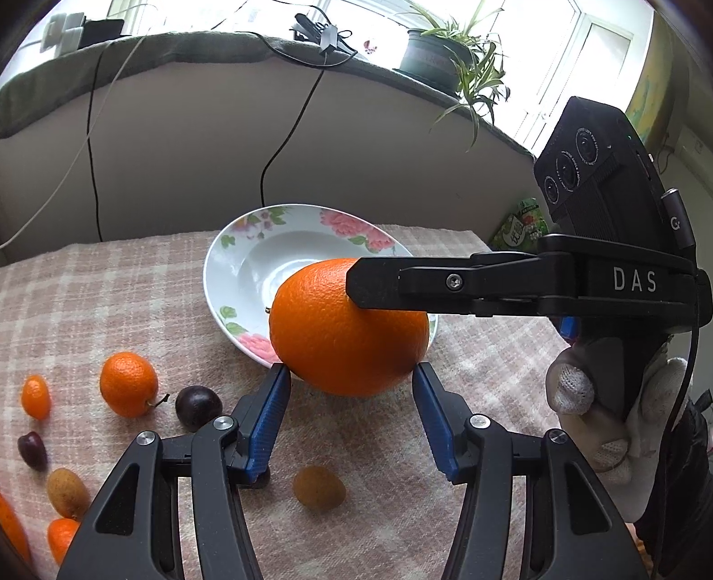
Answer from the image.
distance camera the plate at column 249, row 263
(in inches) 8.0
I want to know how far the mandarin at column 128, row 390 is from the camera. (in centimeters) 9.8
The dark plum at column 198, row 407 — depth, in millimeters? 118
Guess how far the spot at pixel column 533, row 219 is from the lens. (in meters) 0.663
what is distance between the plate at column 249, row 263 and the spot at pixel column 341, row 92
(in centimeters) 27.3
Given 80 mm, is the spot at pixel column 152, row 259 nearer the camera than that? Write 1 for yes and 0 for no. 0
